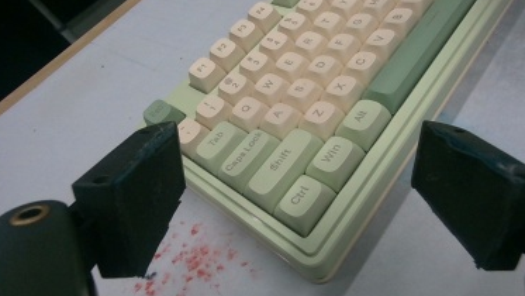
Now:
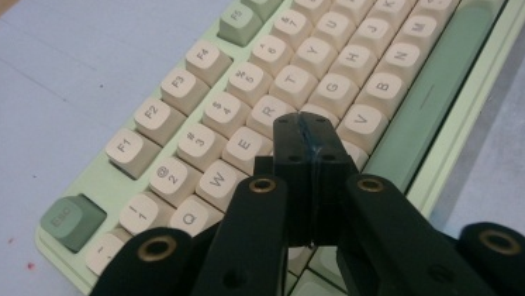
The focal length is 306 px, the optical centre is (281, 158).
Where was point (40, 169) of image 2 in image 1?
[133, 113]
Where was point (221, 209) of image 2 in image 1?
[268, 103]
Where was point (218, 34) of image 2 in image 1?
[272, 2]
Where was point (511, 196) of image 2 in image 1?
[512, 97]
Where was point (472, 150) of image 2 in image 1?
[478, 69]
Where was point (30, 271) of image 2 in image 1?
hidden
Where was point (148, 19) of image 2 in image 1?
[218, 12]
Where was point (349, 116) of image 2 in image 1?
[370, 37]
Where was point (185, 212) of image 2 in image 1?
[243, 104]
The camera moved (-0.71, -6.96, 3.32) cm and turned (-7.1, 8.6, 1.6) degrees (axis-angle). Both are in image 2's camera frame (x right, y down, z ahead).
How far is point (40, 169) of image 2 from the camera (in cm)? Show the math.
In image 1: (133, 113)
Lens distortion: small
Corrected for the turn = (133, 113) rotated by (7.1, -8.6, -1.6) degrees = (64, 73)
Parallax in y = 73 - 169 = -96 px
Pixels from centre = 73 - 158 = -85 px
Depth = (focal length × move down - pixels from centre × move ahead) / parallax = (306 × (-6.96) - (-85) × 3.32) / (-96) = (-2129.76 - (-282.2)) / (-96) = -1847.56 / (-96) = 19.2 cm
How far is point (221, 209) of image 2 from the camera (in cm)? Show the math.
In image 1: (268, 103)
Lens distortion: small
Corrected for the turn = (268, 103) rotated by (7.1, -8.6, -1.6) degrees = (218, 62)
Parallax in y = 62 - 209 = -147 px
Pixels from centre = 62 - 158 = -96 px
Depth = (focal length × move down - pixels from centre × move ahead) / parallax = (306 × (-6.96) - (-96) × 3.32) / (-147) = (-2129.76 - (-318.72)) / (-147) = -1811.04 / (-147) = 12.3 cm
